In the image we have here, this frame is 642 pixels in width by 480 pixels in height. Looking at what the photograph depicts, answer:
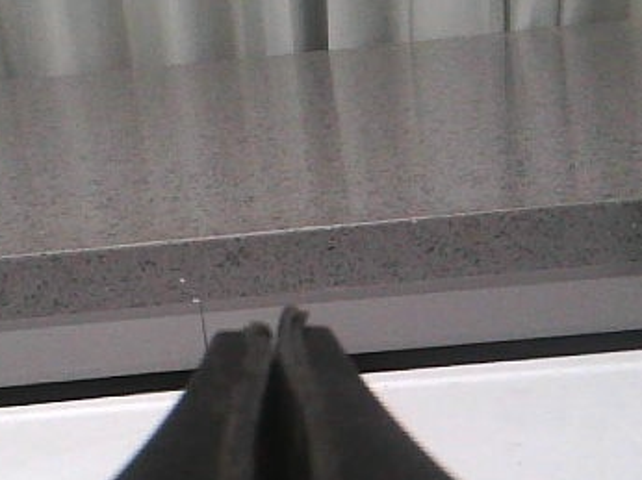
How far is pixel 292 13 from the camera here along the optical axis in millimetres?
1097

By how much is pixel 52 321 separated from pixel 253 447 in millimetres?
468

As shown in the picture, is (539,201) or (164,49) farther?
(164,49)

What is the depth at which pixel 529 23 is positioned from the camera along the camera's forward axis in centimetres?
111.2

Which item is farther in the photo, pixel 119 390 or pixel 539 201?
pixel 119 390

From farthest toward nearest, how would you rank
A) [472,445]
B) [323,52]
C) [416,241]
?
[323,52]
[416,241]
[472,445]

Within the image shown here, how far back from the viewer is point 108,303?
0.53 metres

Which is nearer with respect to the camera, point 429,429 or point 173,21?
point 429,429

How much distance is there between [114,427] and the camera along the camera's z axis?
0.52 meters

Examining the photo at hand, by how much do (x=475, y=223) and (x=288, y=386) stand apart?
16.62 inches

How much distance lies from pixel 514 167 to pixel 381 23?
59.2cm

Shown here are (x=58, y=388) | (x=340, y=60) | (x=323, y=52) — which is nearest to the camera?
(x=58, y=388)

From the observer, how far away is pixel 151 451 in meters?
0.09

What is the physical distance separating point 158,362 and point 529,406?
8.54 inches

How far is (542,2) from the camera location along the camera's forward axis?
3.621 ft

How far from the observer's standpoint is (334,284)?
1.735ft

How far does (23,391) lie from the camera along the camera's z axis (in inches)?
21.95

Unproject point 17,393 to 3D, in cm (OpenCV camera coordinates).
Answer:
(-18.6, 9.4, 55.8)

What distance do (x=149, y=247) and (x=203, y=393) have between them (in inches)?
16.68

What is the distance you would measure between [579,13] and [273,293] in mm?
749

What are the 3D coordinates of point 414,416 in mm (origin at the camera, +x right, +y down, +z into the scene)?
(51, 96, 510)

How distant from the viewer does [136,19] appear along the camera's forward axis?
1.11 m

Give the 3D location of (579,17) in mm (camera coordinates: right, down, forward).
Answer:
(316, -273, 1122)
